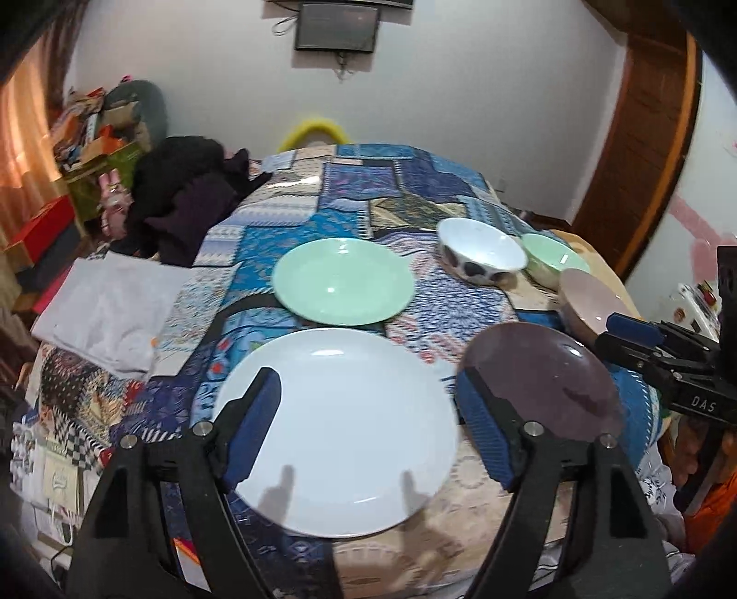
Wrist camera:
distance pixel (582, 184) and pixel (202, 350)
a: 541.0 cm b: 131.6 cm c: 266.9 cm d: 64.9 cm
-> c: 266.9 cm
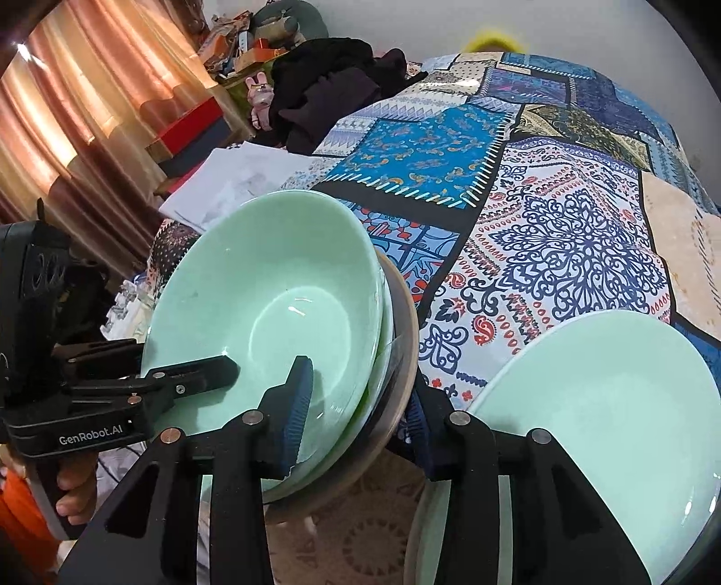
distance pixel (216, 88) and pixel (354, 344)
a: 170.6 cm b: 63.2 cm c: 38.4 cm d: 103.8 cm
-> a: 170.6 cm
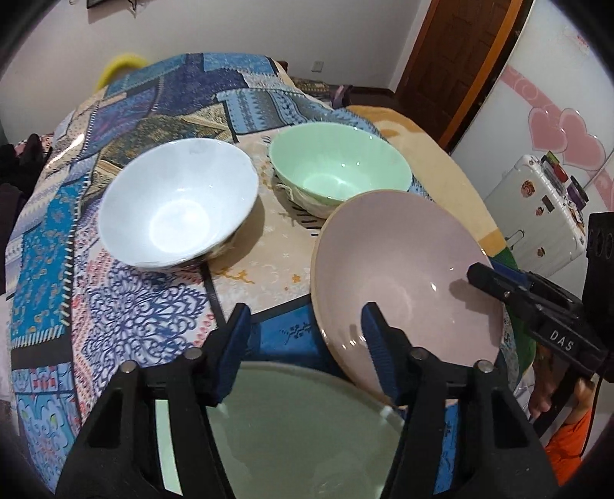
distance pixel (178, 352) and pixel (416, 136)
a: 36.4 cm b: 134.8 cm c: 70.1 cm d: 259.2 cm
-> a: 36.4 cm
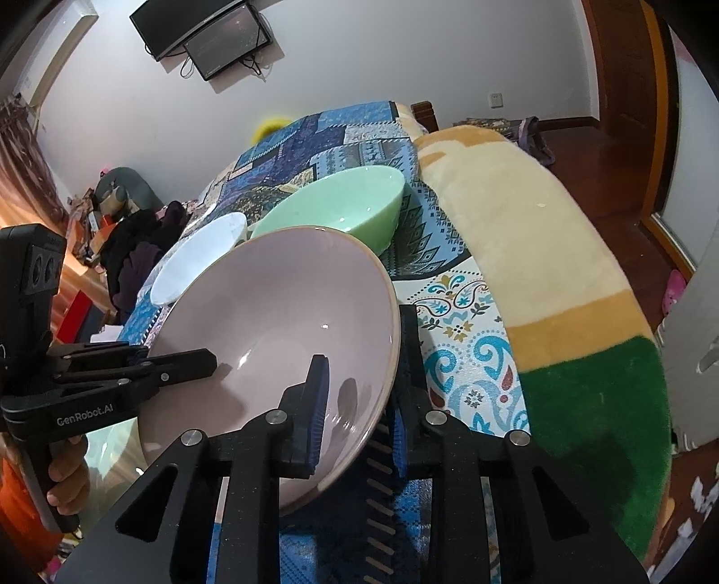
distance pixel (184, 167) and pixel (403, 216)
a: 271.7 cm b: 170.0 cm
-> b: 170.0 cm
